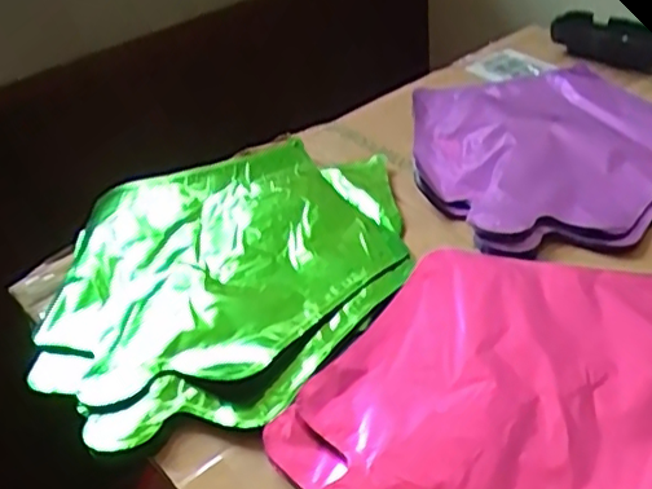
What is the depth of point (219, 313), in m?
0.480
